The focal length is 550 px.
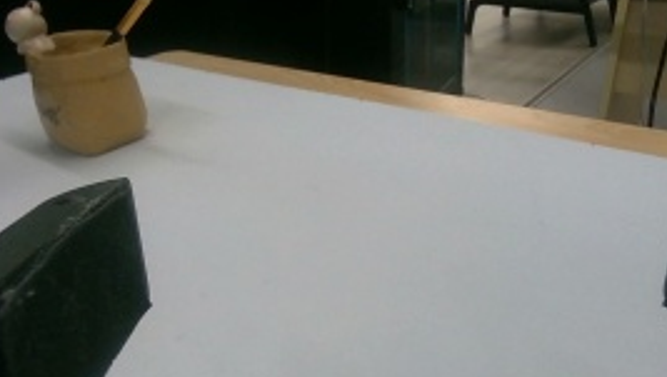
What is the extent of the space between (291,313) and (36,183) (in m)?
0.242

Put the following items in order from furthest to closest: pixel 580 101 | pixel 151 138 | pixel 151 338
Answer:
pixel 580 101 → pixel 151 138 → pixel 151 338

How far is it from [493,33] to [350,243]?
3.550 metres

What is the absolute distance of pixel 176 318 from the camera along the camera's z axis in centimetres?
25.4

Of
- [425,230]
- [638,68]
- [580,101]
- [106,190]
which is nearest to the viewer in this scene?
[106,190]

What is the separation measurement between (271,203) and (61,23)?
1.147 m

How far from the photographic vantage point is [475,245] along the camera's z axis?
28.5 centimetres

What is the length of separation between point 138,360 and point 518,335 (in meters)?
0.162

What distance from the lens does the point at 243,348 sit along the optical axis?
234 mm

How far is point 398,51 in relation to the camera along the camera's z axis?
5.454 ft

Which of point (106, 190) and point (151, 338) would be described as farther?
point (151, 338)

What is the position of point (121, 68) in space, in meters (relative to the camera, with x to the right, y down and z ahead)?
(-0.156, -0.088, 0.416)

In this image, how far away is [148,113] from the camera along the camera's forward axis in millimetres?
502

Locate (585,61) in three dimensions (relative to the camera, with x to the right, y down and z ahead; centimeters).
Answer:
(135.7, -68.4, 286.1)

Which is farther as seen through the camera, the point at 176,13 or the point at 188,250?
the point at 176,13

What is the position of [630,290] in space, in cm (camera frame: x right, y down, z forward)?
(13.8, 4.7, 24.1)

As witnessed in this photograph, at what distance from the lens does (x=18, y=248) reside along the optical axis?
0.070 m

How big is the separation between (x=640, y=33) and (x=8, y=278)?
1582 mm

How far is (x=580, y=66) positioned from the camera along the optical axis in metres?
2.780

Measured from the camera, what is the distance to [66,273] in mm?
73

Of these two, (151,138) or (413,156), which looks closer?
(413,156)

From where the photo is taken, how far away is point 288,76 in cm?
63.8

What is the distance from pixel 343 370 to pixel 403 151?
20.9 centimetres
